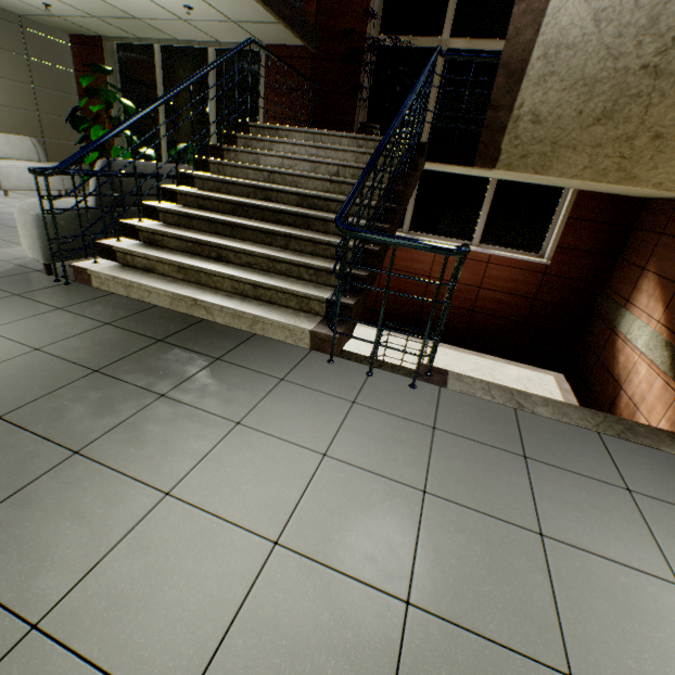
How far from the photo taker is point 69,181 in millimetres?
7824

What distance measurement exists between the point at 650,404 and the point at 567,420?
9.51ft

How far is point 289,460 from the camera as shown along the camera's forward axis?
5.50ft

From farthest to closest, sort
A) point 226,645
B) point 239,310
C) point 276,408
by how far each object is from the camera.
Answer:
1. point 239,310
2. point 276,408
3. point 226,645

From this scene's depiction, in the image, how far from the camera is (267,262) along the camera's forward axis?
10.6ft

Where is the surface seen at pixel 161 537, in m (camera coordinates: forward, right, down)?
(1.27, -0.64, 0.73)

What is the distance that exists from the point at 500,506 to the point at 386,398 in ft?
2.86

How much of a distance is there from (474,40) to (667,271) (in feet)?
15.2

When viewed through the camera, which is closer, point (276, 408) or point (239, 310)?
point (276, 408)

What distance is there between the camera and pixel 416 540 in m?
1.39

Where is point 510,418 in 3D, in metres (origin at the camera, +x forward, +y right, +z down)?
(2.24, 1.12, 0.52)

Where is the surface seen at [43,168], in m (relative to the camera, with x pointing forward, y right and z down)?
(2.83, -2.40, -1.38)

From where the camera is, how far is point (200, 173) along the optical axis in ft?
14.1

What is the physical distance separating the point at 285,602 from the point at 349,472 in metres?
0.61

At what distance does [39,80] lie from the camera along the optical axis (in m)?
7.52

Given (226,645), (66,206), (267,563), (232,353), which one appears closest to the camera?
(226,645)

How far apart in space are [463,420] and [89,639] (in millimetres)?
1919

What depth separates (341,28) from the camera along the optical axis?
6073mm

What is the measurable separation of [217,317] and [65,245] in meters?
1.88

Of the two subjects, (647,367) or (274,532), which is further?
(647,367)

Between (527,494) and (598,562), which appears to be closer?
(598,562)

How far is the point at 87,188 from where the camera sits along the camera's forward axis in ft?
29.6

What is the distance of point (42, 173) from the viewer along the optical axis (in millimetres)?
2821
